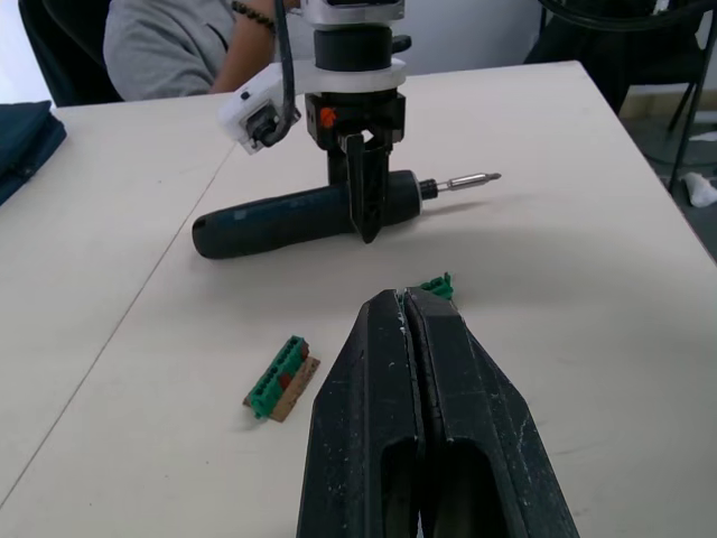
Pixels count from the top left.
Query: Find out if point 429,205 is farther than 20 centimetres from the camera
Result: yes
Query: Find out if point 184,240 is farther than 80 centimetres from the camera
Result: no
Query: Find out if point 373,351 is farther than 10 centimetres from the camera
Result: no
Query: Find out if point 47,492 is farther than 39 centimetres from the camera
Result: no
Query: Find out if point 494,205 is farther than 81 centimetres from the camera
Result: no
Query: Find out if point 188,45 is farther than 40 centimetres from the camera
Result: yes
